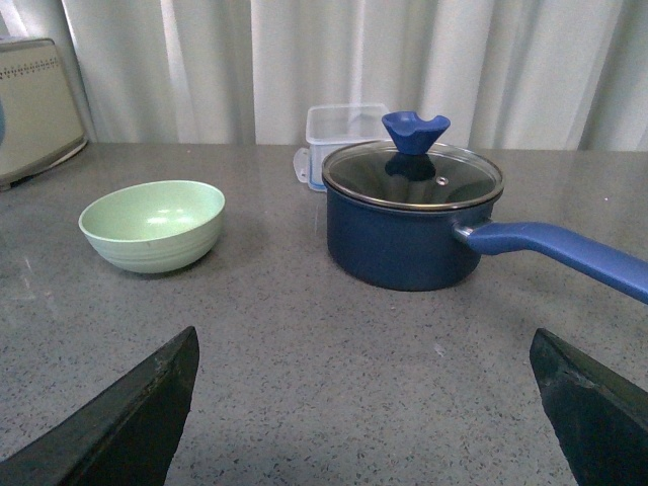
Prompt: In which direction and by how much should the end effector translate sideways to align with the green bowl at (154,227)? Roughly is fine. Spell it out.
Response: Left nineteen centimetres

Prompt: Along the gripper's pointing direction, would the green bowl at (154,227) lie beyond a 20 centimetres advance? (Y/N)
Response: Y

